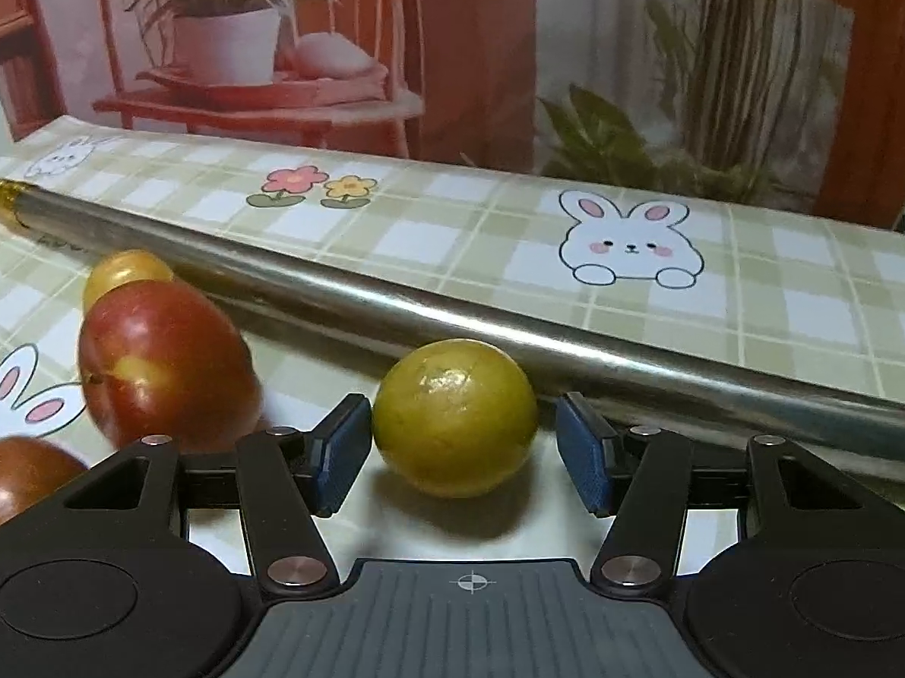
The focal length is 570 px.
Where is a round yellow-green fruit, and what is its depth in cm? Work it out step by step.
Position in the image: (455, 411)
Edge pixels: (455, 339), (455, 498)
Apparent size = 498 - 339 = 159 px
True size ~ 4.6 cm
Distance = focal length * true size / apparent size = 570 * 4.6 / 159 = 16.5 cm
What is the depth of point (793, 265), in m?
0.270
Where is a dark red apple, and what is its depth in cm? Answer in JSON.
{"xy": [164, 363], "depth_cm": 15.3}
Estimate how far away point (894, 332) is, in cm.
22.4
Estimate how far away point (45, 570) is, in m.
0.046
